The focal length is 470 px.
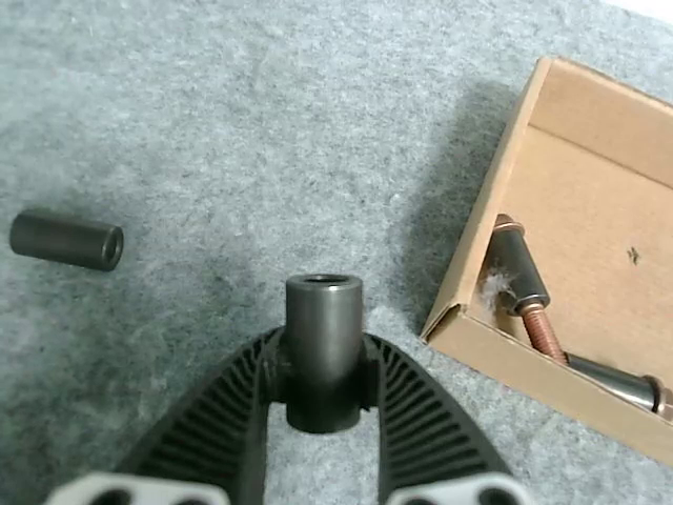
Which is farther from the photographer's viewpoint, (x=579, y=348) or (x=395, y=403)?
(x=579, y=348)

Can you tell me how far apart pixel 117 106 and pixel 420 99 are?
0.152m

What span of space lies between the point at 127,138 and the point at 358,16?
0.157m

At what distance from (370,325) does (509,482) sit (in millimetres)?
114

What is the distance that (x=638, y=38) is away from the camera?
336 mm

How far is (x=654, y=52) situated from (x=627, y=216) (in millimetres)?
169

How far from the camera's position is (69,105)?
0.702ft

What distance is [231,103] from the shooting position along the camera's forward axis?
233mm

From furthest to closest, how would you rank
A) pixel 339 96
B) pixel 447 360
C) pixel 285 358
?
1. pixel 339 96
2. pixel 447 360
3. pixel 285 358

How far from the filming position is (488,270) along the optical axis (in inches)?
7.94

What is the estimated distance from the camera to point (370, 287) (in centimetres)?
19.6

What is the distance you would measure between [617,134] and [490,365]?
0.490 ft

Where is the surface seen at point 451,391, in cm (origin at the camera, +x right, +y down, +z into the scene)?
(3.9, 5.3, 18.1)

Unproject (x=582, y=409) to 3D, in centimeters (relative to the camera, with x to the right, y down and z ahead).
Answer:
(8.4, 5.7, 17.2)

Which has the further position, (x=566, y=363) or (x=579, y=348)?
(x=579, y=348)

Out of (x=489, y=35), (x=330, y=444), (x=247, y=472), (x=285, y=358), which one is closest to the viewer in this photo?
(x=247, y=472)

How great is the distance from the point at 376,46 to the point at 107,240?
18.6cm

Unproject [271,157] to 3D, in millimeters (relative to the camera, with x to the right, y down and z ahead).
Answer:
(-36, -45, 221)

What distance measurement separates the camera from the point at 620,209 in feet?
0.795

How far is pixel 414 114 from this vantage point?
0.254 metres

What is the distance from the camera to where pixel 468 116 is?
0.856 ft

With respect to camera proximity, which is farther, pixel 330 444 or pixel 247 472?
pixel 330 444

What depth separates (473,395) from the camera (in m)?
0.181
